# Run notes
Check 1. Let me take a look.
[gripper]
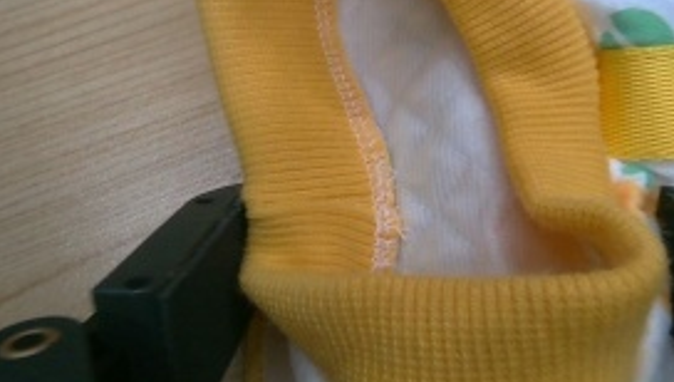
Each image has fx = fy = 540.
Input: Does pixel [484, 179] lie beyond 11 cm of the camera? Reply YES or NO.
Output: NO
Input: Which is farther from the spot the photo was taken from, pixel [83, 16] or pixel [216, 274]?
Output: That would be pixel [83, 16].
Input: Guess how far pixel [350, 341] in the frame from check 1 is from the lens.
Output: It's about 6.6 cm away.
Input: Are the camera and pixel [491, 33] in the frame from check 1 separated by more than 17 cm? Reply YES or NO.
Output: NO
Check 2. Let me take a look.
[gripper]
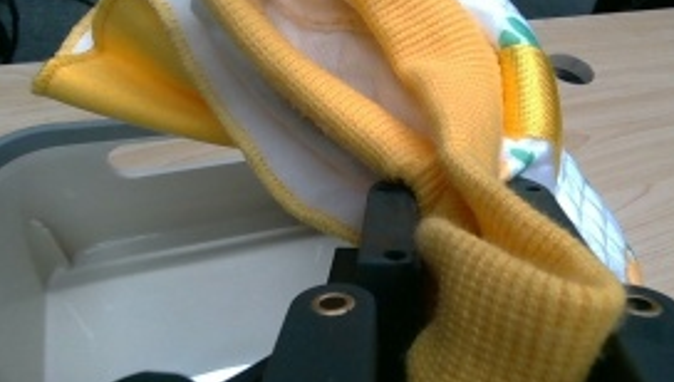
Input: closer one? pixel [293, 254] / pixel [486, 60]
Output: Pixel [486, 60] is the nearer one.
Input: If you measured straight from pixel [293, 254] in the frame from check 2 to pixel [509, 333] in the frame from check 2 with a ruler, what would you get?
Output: Roughly 27.2 cm in a straight line.
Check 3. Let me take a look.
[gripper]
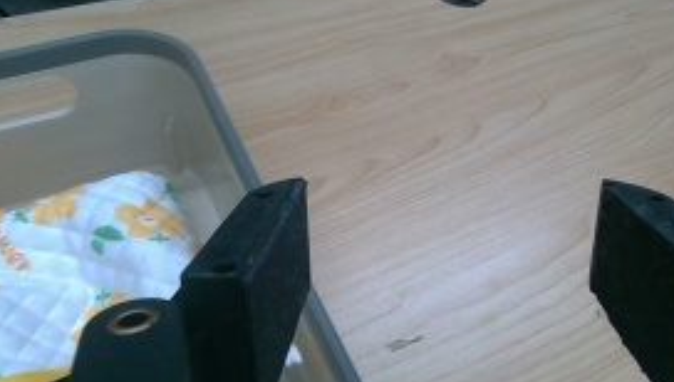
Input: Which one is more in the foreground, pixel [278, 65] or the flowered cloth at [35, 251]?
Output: The flowered cloth at [35, 251].
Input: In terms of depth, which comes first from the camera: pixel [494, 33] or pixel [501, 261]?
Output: It looks like pixel [501, 261] is nearer.
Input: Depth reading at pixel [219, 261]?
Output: Roughly 7.6 cm from the viewpoint.
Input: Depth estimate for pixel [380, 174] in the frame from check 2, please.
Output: Pixel [380, 174] in the frame from check 2 sits about 11.1 cm away.
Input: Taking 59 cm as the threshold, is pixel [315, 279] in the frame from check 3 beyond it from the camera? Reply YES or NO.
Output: NO
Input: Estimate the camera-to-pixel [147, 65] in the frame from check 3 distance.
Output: Pixel [147, 65] in the frame from check 3 sits about 27.5 cm away.
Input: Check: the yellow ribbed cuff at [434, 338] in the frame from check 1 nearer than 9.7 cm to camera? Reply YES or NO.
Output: YES
